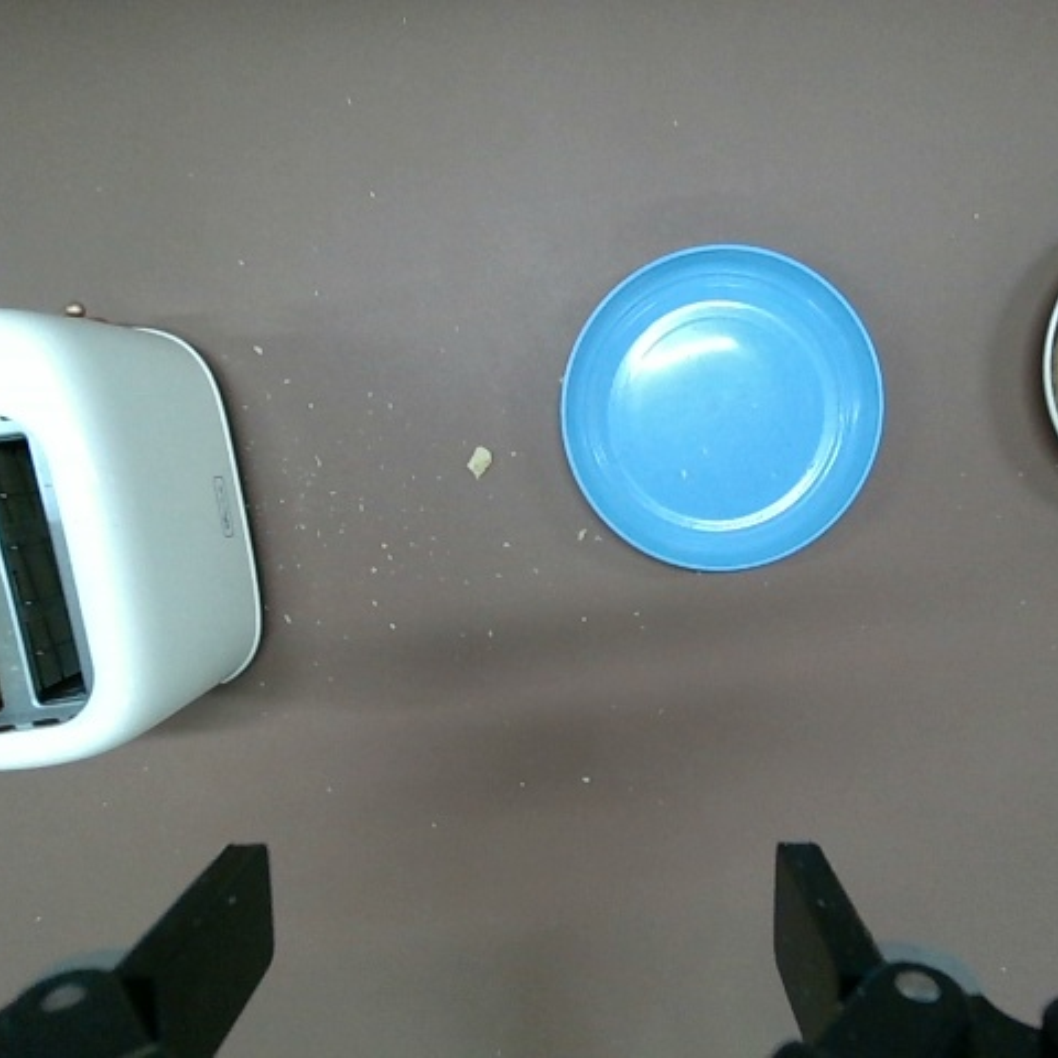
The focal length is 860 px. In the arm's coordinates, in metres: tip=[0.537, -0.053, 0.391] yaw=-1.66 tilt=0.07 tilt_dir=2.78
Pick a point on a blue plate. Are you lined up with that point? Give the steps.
Blue plate: pixel (721, 384)
Where the gripper would land: (577, 536)
Offset right in the image ≈ 0.093 m
Offset up in the image ≈ 0.097 m
Image right, in the arm's axes = (cos(yaw), sin(yaw)) = (cos(-1.66), sin(-1.66)) = (-0.089, -0.996)
Image up, in the arm's axes = (-sin(yaw), cos(yaw)) = (0.996, -0.089)
Move = offset right × image right + offset up × image up = 0.093 × (-0.089, -0.996) + 0.097 × (0.996, -0.089) = (0.088, -0.101) m
Goal = tip + move = (0.537, -0.053) + (0.088, -0.101) = (0.625, -0.154) m
Length of the move = √(0.088² + (-0.101)²) = 0.134 m
Lined up (within 0.02 m)? 0.134 ≥ 0.02, so no
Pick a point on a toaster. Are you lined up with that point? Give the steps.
Toaster: pixel (76, 435)
Where the gripper would land: (577, 536)
Offset right in the image ≈ -0.229 m
Offset up in the image ≈ 0.076 m
Image right, in the arm's axes = (cos(yaw), sin(yaw)) = (cos(-1.66), sin(-1.66)) = (-0.089, -0.996)
Image up, in the arm's axes = (-sin(yaw), cos(yaw)) = (0.996, -0.089)
Move = offset right × image right + offset up × image up = -0.229 × (-0.089, -0.996) + 0.076 × (0.996, -0.089) = (0.096, 0.221) m
Goal = tip + move = (0.537, -0.053) + (0.096, 0.221) = (0.633, 0.168) m
Length of the move = √(0.096² + 0.221²) = 0.241 m
Lined up (within 0.02 m)? 0.241 ≥ 0.02, so no
